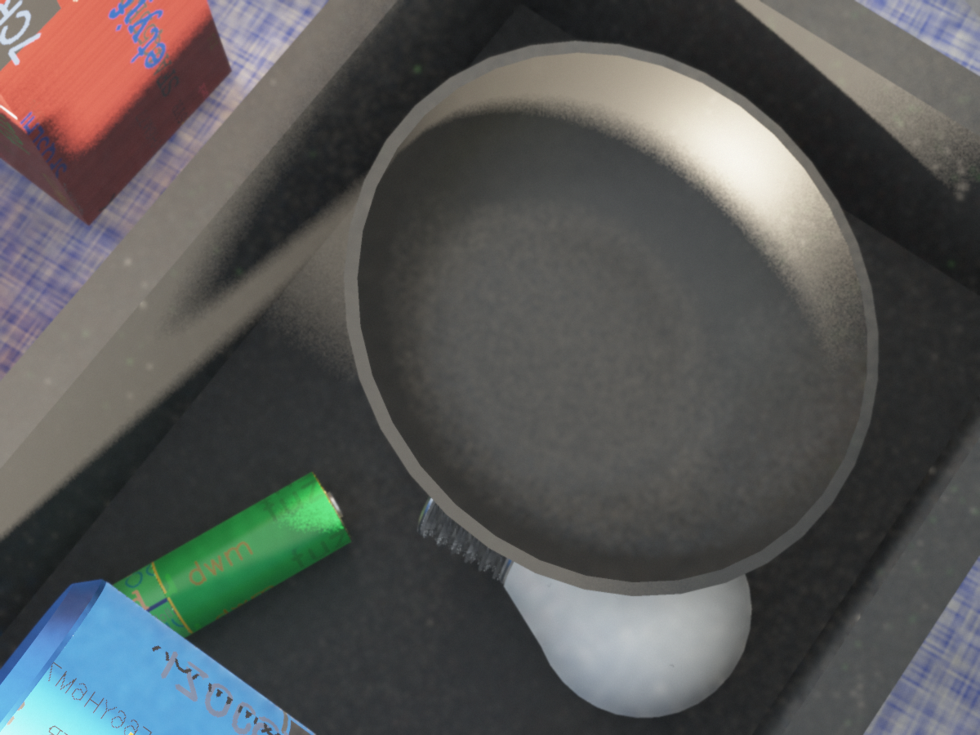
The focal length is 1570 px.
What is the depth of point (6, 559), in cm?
38.5
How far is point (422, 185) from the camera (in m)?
0.364
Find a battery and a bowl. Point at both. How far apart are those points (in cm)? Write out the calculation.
Battery: pixel (240, 557), depth ≈ 39.6 cm
Bowl: pixel (611, 318), depth ≈ 38.7 cm
Offset in the image plane ≈ 11.1 cm
Depth offset = 39.6 - 38.7 = 0.9 cm
Distance = √(offset in the image plane² + depth offset²) = √(11.1² + 0.9²) = 11.1 cm
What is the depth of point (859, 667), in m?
0.334
